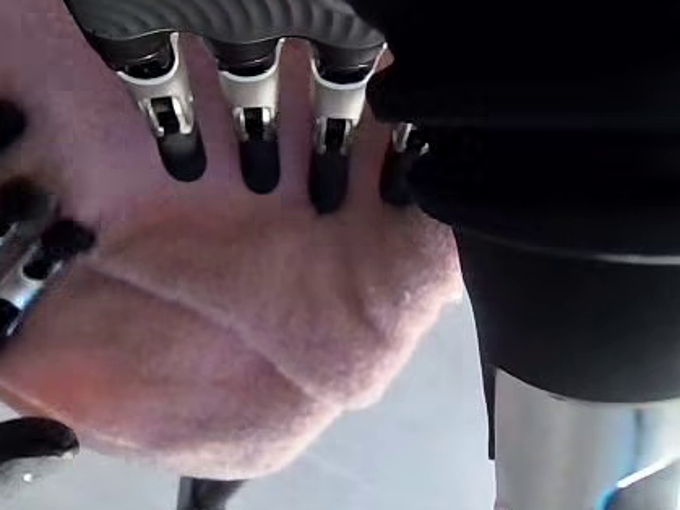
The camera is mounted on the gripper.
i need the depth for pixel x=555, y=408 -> 2.9 inches.
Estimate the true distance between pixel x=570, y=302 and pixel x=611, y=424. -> 0.8 inches.
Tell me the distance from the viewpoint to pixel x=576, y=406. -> 2.9 inches.
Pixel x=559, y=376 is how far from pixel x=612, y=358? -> 0.3 inches.
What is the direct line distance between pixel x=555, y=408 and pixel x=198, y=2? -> 3.3 inches.
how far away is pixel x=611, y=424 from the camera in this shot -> 2.8 inches.
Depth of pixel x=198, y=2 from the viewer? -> 3.1 inches.
